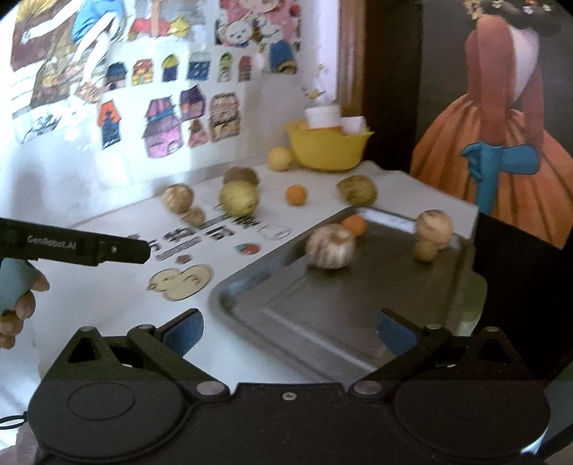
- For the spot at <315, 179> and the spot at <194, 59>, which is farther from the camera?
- Probably the spot at <315, 179>.
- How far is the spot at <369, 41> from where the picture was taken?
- 0.534m.
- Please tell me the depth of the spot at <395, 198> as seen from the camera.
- The spot at <395, 198> sits about 0.481m away.
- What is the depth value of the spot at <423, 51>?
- The depth is 0.578m.
